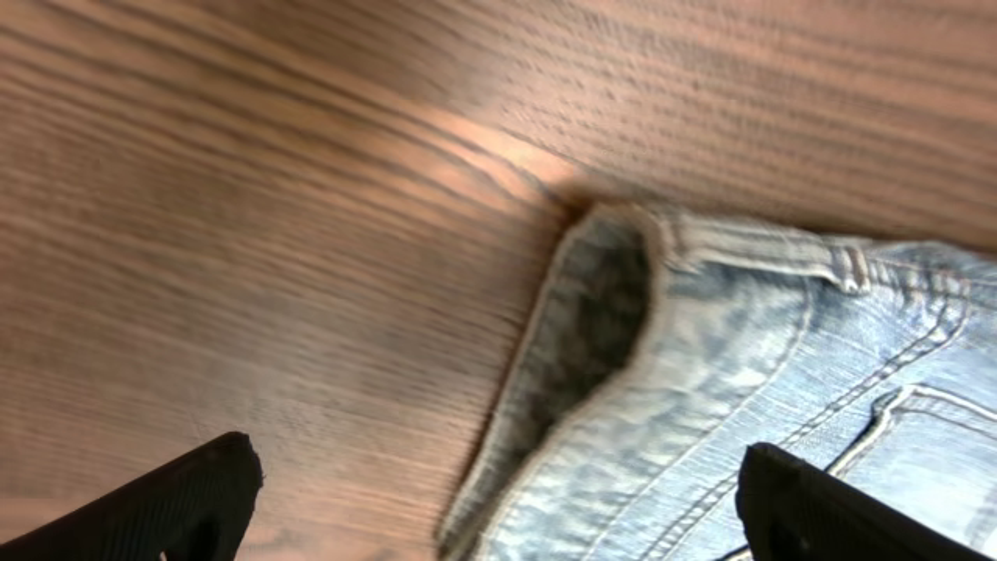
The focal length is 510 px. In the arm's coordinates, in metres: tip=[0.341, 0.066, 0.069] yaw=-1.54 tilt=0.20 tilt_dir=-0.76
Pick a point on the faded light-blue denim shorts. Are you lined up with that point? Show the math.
Faded light-blue denim shorts: at (732, 334)
Going straight down, the gripper lands at: (464, 309)
Error right in the image ≈ 0.099 m
Error up in the image ≈ -0.014 m
Image right, in the arm's axes = (cos(yaw), sin(yaw)) = (cos(-1.54), sin(-1.54)) = (0.031, -1.000)
Image up, in the arm's axes = (-sin(yaw), cos(yaw)) = (1.000, 0.031)
Move = error right × image right + error up × image up = 0.099 × (0.031, -1.000) + (-0.014) × (1.000, 0.031) = (-0.011, -0.099) m
New position = tip + move = (0.341, 0.066) + (-0.011, -0.099) = (0.330, -0.033) m
Distance to move = √((-0.011)² + (-0.099)²) = 0.100 m
Lined up (within 0.02 m)? 0.100 ≥ 0.02, so no
